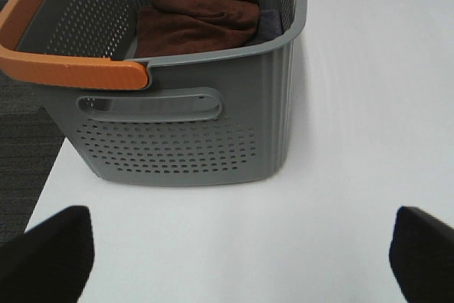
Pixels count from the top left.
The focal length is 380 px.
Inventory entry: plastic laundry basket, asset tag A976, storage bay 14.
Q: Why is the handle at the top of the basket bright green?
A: The handle at the top of the basket is orange, not green.
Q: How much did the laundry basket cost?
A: I can't tell from the photo.
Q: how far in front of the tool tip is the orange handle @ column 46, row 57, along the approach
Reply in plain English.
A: The orange handle @ column 46, row 57 is 7.2 in ahead.
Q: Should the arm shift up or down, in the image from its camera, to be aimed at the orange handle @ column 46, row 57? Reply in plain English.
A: That's a move up.
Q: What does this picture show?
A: A gray plastic basket with an orange handle holds brown and dark fabric on a white surface, with two dark gripper tips at the bottom corners.
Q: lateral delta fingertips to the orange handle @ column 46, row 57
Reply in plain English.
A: Looks like 5.6 in left.
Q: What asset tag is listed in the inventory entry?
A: The asset tag listed is A976.
